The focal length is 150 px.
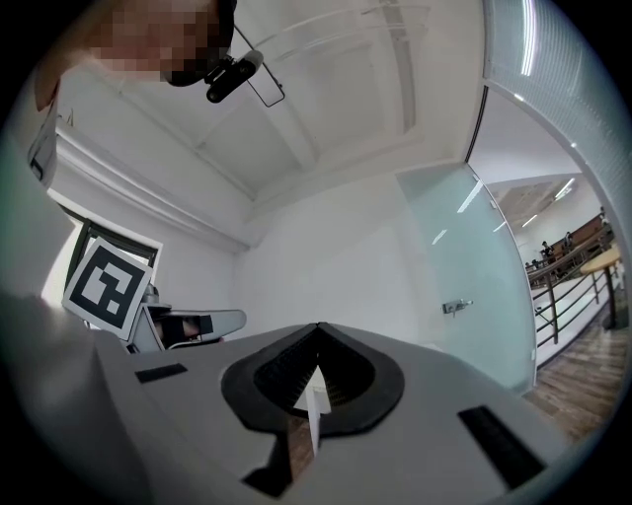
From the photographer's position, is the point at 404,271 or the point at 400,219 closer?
the point at 404,271

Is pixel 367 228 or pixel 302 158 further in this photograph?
pixel 302 158

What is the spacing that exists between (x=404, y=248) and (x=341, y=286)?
666mm

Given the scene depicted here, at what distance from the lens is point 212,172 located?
1906 millimetres

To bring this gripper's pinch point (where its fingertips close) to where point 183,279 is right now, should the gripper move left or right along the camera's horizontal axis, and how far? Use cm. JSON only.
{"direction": "left", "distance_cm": 152.1}

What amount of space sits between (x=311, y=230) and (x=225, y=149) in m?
1.87

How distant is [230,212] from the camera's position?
2.10 m

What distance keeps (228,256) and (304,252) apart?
1.23 metres

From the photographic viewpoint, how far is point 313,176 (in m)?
2.17

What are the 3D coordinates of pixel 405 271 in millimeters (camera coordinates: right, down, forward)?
(739, 177, 1151)

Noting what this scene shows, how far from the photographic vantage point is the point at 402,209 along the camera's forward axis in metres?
1.32

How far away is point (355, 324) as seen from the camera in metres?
1.18

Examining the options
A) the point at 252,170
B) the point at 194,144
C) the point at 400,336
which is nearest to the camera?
the point at 400,336

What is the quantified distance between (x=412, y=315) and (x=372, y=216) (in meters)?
0.97

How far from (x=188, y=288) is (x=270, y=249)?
43.30 inches

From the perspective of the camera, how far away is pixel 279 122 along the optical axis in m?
1.54

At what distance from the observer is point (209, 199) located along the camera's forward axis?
5.915ft

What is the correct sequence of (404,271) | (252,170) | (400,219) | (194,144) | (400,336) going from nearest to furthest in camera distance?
(400,336) → (404,271) → (400,219) → (194,144) → (252,170)

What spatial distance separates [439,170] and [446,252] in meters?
0.91

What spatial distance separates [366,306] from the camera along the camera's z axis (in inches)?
46.86

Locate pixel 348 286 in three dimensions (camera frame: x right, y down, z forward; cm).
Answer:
(27.3, 32.3, 131.2)

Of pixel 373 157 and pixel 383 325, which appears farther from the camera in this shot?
pixel 373 157

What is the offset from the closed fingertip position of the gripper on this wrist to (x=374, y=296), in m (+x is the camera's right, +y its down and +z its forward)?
(0.489, 0.334, 1.085)

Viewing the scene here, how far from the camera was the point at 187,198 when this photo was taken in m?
1.49

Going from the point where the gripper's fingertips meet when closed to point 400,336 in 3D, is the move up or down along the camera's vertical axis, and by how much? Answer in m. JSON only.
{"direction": "down", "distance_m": 0.630}

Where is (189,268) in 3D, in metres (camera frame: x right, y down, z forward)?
(-1.523, 0.213, 1.439)

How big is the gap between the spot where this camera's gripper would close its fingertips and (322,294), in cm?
132.7
